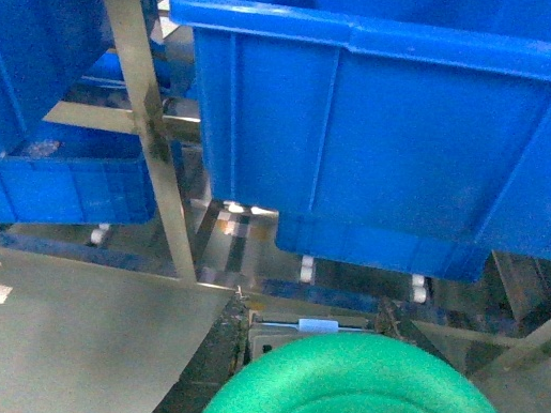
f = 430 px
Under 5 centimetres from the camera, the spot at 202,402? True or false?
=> false
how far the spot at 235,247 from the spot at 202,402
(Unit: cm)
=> ~112.9 centimetres
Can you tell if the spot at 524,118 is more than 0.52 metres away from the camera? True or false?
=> false
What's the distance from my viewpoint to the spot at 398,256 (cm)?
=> ~85.4 centimetres
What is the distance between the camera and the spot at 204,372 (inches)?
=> ~2.9 inches
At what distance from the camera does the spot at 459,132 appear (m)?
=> ~0.293 metres
